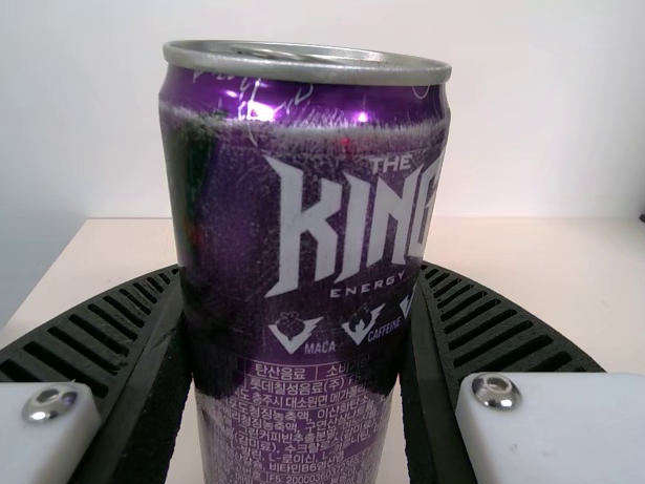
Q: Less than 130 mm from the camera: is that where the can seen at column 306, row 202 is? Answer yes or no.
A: Yes.
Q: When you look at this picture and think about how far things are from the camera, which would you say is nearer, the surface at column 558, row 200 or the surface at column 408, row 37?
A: The surface at column 408, row 37.
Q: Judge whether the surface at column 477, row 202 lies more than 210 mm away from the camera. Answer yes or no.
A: Yes.
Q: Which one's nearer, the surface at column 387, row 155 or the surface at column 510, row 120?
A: The surface at column 387, row 155.
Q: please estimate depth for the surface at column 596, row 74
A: 298 mm.
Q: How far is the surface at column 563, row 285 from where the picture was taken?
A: 290 mm.
